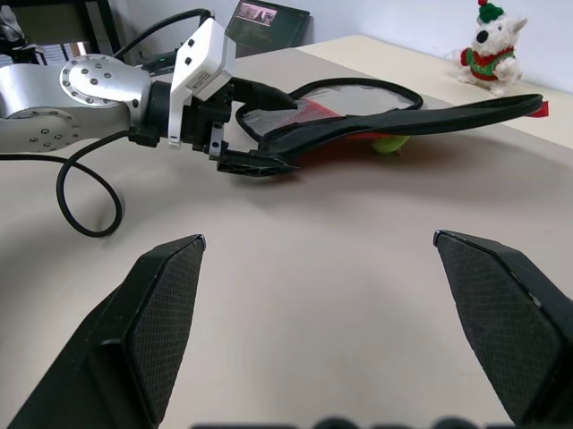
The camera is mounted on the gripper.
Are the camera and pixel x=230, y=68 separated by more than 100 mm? yes
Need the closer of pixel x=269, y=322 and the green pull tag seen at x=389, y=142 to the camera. pixel x=269, y=322
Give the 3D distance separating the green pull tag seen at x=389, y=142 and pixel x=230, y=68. approximately 19.3 cm
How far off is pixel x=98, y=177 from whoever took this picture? approximately 34.6 cm
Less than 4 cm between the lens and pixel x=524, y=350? no
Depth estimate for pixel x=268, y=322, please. approximately 23.4 cm
